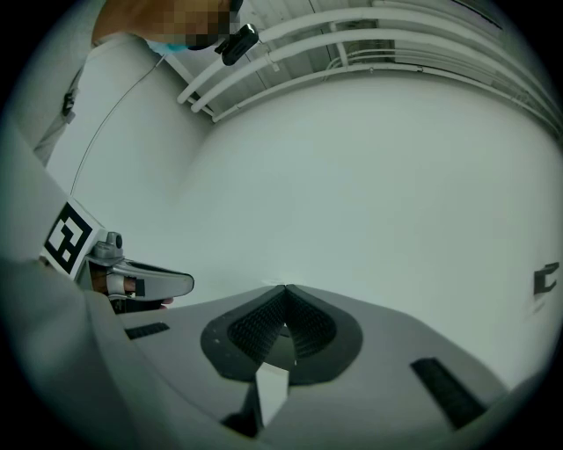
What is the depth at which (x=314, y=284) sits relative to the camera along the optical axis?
0.332 metres

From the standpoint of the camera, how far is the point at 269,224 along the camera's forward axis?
452 millimetres

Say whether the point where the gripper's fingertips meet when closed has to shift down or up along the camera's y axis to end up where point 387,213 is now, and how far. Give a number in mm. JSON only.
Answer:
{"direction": "up", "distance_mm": 79}

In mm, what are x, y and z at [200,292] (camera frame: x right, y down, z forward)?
(-361, 305, 487)

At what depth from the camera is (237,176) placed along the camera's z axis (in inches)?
24.75

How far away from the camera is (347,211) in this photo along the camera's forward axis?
35.7 centimetres

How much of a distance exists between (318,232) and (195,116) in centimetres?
171.8

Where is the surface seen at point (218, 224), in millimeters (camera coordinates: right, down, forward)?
(-290, 9, 566)

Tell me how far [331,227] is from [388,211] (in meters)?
0.169

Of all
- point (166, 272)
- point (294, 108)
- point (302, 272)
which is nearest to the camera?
point (166, 272)

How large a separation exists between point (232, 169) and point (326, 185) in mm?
521

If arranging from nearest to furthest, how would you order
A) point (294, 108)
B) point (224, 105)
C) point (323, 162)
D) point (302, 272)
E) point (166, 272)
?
1. point (166, 272)
2. point (302, 272)
3. point (323, 162)
4. point (294, 108)
5. point (224, 105)

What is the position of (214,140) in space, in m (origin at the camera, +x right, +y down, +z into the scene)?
(-0.616, -0.740, 1.004)

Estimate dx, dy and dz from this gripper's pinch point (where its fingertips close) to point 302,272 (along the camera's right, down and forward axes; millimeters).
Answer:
(61, 88, 249)

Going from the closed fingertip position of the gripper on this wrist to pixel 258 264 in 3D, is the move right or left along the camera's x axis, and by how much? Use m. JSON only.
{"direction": "left", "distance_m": 0.074}

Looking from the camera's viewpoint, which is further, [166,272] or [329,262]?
[329,262]

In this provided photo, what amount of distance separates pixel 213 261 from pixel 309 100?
1050 mm

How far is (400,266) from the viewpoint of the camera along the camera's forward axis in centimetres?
25.7

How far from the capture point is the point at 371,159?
0.377 metres

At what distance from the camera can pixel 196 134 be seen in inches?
43.18

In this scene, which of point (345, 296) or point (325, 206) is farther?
point (325, 206)

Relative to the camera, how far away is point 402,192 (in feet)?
1.004

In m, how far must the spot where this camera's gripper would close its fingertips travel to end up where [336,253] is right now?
0.274

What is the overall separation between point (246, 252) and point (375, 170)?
512 millimetres

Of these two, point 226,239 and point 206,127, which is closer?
point 226,239

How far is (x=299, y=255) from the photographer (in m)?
0.375

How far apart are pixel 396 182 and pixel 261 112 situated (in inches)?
40.07
